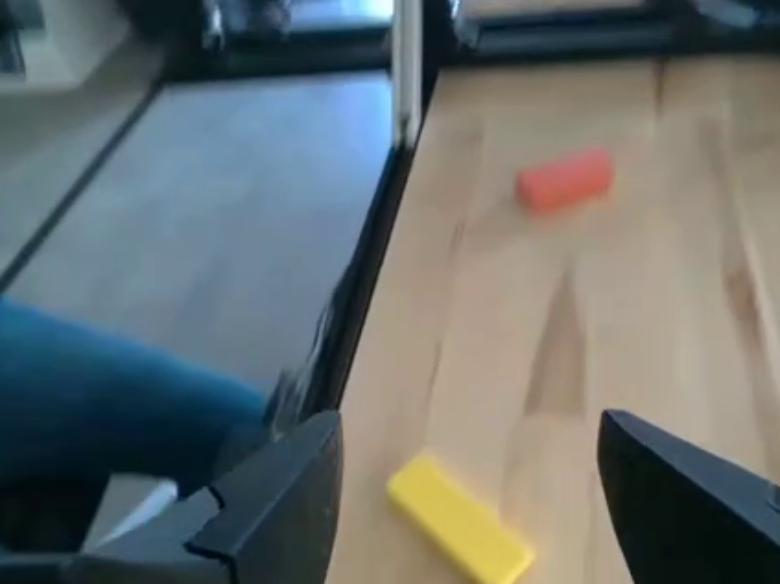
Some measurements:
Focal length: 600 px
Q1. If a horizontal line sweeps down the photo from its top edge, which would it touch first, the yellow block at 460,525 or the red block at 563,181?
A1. the red block

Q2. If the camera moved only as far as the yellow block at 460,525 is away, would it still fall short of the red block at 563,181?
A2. yes

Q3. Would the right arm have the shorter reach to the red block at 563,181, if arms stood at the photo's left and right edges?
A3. yes

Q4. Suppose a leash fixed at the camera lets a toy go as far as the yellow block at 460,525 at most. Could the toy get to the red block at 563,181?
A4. no

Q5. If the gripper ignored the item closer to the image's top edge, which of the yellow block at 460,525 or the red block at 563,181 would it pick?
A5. the yellow block

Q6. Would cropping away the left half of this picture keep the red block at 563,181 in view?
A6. yes

